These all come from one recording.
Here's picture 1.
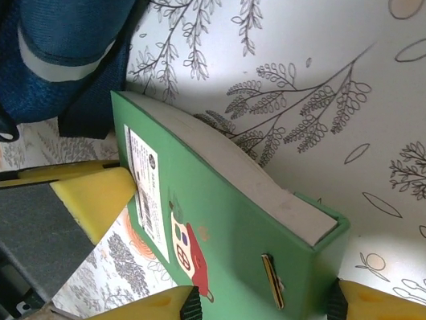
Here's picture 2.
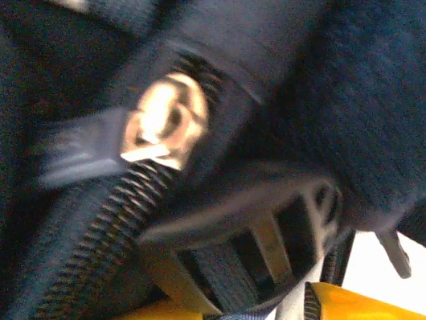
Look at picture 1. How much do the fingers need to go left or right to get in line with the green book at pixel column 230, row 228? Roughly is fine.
0.01 m to the left, more or less.

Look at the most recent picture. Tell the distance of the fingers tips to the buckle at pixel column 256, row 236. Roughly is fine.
0.04 m, roughly.

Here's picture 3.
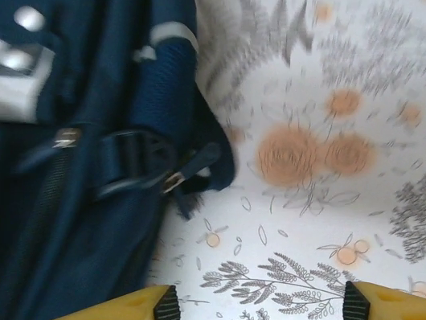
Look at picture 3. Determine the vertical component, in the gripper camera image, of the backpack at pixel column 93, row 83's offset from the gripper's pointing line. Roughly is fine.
Move 0.05 m up.

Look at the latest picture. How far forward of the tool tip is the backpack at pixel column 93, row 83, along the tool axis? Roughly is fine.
Looks like 0.12 m.

